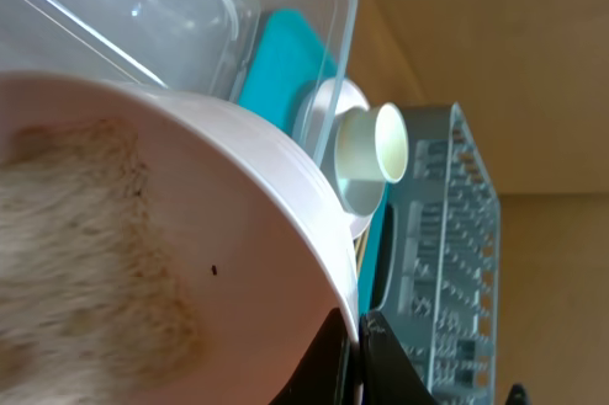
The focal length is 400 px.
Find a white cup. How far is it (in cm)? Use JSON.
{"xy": [372, 147], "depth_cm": 36.8}
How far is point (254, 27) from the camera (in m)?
0.341
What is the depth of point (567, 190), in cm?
108.5
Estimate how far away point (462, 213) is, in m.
0.721
